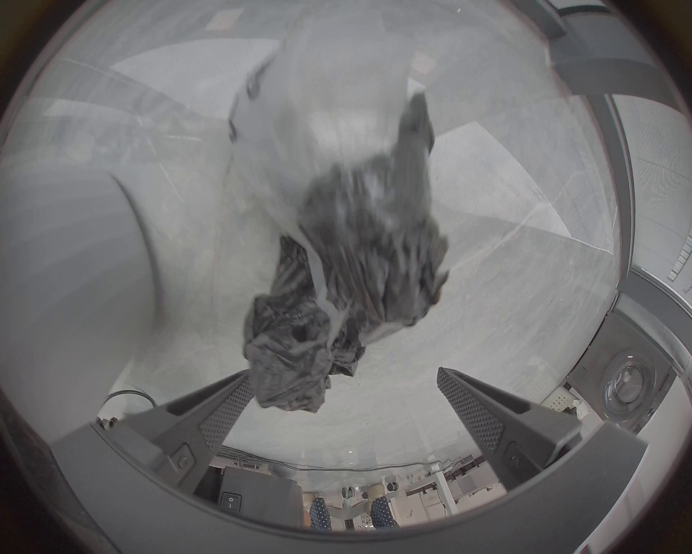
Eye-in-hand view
<question>In this photo, does the spot at pixel (332, 452) lie less than 70 cm from the point the shot was taken from?</question>
<answer>yes</answer>
